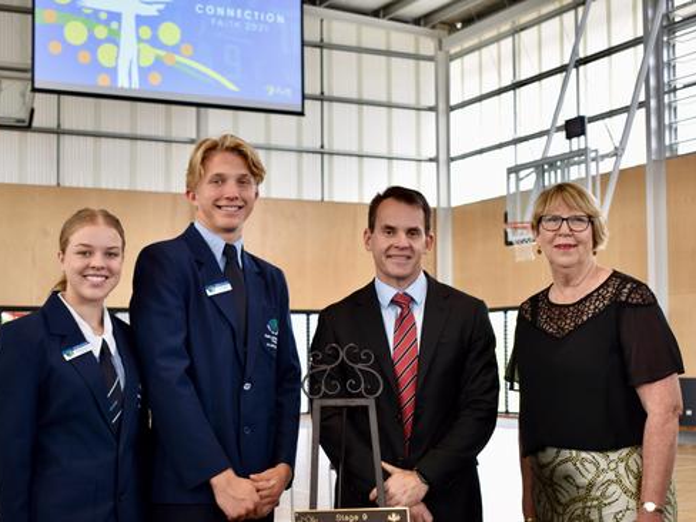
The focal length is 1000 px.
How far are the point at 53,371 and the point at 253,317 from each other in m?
0.66

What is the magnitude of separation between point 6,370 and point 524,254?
16579mm

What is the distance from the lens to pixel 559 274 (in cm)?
349

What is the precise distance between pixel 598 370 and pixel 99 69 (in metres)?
14.3

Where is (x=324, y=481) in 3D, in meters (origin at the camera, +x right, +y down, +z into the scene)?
(-0.24, 2.26, 10.32)

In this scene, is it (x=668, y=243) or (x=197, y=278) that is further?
(x=668, y=243)

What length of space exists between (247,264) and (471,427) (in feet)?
3.10

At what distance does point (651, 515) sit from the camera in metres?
3.19

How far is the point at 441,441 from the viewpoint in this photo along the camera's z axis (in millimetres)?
3383

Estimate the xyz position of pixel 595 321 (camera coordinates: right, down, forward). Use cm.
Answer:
(83, 20, 335)

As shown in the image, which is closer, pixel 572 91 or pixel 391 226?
pixel 391 226

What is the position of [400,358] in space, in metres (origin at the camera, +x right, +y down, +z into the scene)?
(0.18, 0.34, 3.47)

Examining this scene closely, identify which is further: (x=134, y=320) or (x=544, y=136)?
(x=544, y=136)

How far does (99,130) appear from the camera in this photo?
2141cm

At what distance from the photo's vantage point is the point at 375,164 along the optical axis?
2419cm

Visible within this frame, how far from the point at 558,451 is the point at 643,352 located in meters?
0.45

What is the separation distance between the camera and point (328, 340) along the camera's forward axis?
357 cm

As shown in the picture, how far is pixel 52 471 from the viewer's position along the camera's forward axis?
3114mm

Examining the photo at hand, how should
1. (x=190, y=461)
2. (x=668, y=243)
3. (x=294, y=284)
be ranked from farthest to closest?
1. (x=294, y=284)
2. (x=668, y=243)
3. (x=190, y=461)

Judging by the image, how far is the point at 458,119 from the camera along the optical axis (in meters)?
24.7

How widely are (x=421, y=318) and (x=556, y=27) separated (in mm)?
19359

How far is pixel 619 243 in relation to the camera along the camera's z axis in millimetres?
19421

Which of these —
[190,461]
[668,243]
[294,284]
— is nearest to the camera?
[190,461]
